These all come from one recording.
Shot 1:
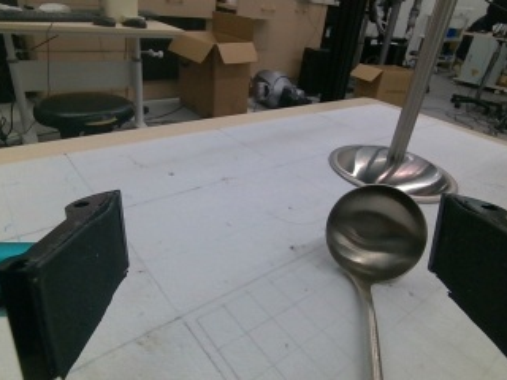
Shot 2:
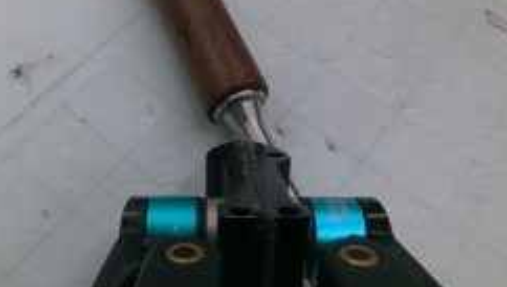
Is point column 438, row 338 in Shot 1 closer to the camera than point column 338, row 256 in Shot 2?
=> No.
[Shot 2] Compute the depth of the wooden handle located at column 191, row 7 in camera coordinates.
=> 116 millimetres.
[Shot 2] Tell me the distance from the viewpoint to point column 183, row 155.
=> 118 millimetres.
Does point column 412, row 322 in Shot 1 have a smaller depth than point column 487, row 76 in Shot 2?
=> No.
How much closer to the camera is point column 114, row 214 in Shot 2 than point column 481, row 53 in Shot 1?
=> 3552 millimetres.
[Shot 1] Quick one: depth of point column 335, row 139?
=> 500 millimetres.
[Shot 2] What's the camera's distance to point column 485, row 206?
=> 123 millimetres.
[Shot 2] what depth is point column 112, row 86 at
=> 125 millimetres.
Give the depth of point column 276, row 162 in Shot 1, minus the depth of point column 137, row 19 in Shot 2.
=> 273 millimetres.
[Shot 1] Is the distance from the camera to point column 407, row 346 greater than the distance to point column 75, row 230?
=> Yes.
